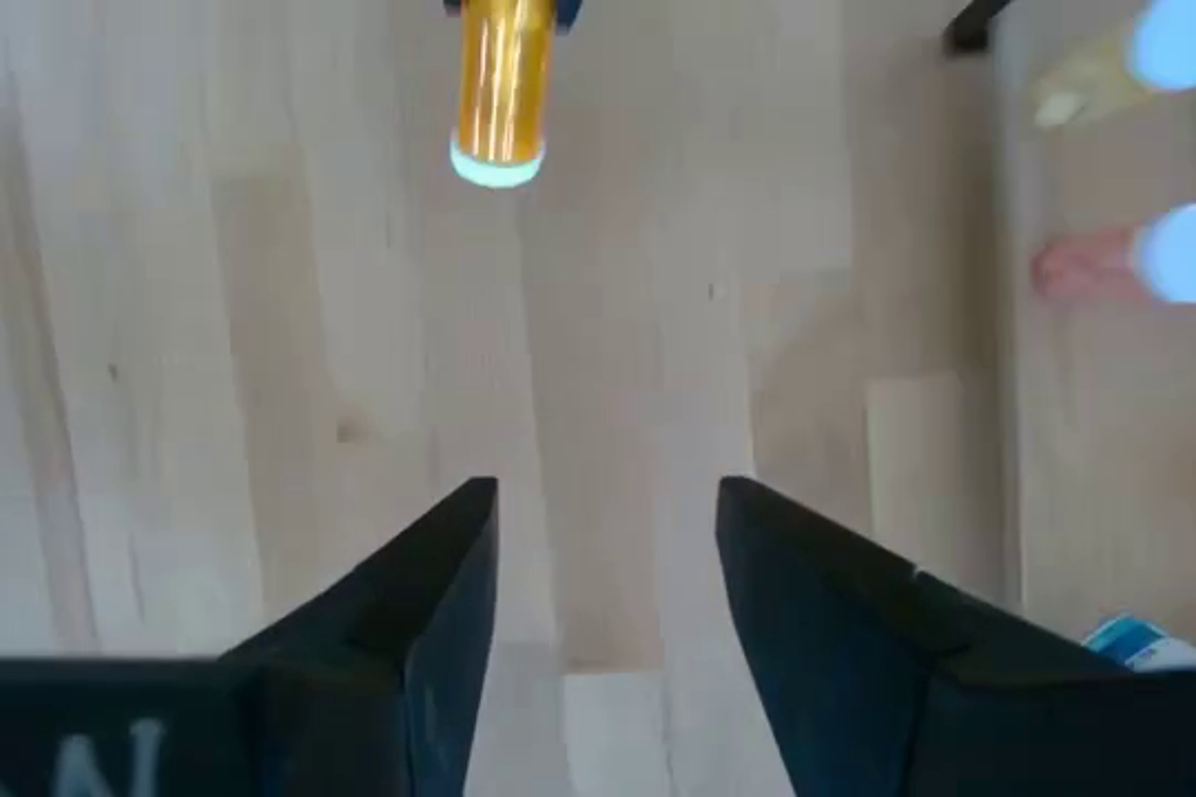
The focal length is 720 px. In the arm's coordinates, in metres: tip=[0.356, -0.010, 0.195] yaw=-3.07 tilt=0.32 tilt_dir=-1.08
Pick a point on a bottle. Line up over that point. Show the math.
Bottle: at (499, 54)
Going straight down, the gripper lands at: (613, 408)
Error right in the picture ≈ -0.027 m
Error up in the picture ≈ 0.099 m
Picture right, in the arm's axes = (cos(yaw), sin(yaw)) = (cos(-3.07), sin(-3.07)) = (-0.997, -0.072)
Picture up, in the arm's axes = (-sin(yaw), cos(yaw)) = (0.072, -0.997)
Move = error right · picture right + error up · picture up = -0.027 · (-0.997, -0.072) + 0.099 · (0.072, -0.997) = (0.034, -0.097) m
New position = tip + move = (0.356, -0.010) + (0.034, -0.097) = (0.390, -0.107) m
Distance to move = √(0.034² + (-0.097)²) = 0.103 m
Lined up to begin with (within 0.02 m)? 0.103 ≥ 0.02, so no
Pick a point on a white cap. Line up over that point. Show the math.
White cap: at (1188, 244)
Going straight down, the gripper lands at: (613, 408)
Error right in the picture ≈ 0.150 m
Error up in the picture ≈ 0.054 m
Picture right, in the arm's axes = (cos(yaw), sin(yaw)) = (cos(-3.07), sin(-3.07)) = (-0.997, -0.072)
Picture up, in the arm's axes = (-sin(yaw), cos(yaw)) = (0.072, -0.997)
Move = error right · picture right + error up · picture up = 0.150 · (-0.997, -0.072) + 0.054 · (0.072, -0.997) = (-0.146, -0.065) m
New position = tip + move = (0.356, -0.010) + (-0.146, -0.065) = (0.210, -0.075) m
Distance to move = √((-0.146)² + (-0.065)²) = 0.160 m
Lined up to begin with (within 0.02 m)? 0.160 ≥ 0.02, so no
